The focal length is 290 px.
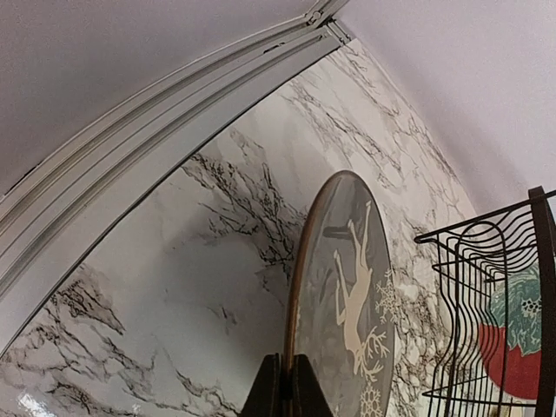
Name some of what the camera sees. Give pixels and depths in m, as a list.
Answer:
- plate [347,294]: 0.173 m

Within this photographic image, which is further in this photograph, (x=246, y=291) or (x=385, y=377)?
(x=385, y=377)

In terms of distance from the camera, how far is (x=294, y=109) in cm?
26.2

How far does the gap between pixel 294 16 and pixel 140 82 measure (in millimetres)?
273

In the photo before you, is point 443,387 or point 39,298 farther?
point 443,387

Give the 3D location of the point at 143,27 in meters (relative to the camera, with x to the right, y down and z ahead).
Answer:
(-0.094, -0.126, 0.154)

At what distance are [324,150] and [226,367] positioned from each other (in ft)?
0.664

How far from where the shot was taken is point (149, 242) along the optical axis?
0.163m

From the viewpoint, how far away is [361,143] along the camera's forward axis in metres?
0.309

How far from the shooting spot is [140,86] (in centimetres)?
21.7

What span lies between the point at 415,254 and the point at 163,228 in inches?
10.79

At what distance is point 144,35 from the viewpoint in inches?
6.35

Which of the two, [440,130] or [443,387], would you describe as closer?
[443,387]

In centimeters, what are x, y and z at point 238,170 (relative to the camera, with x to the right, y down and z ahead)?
(-3.3, -3.2, 21.1)

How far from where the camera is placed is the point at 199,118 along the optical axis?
0.217m

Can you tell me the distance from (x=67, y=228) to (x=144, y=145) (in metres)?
0.081

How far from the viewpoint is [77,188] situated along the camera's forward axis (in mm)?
161

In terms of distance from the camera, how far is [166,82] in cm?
23.7
